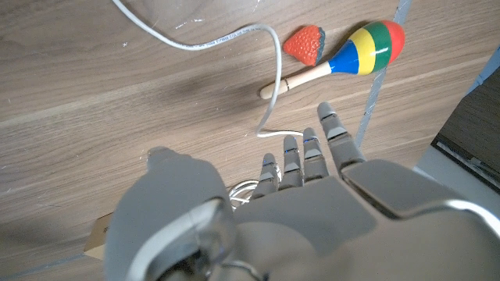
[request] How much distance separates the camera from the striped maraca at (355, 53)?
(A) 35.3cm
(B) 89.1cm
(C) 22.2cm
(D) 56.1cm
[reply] (C) 22.2cm
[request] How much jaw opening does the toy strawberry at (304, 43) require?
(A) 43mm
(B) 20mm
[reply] (A) 43mm
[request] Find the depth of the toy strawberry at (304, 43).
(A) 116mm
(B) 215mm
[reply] (B) 215mm
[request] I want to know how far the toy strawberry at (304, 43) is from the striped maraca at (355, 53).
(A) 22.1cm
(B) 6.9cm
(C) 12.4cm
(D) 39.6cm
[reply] (B) 6.9cm
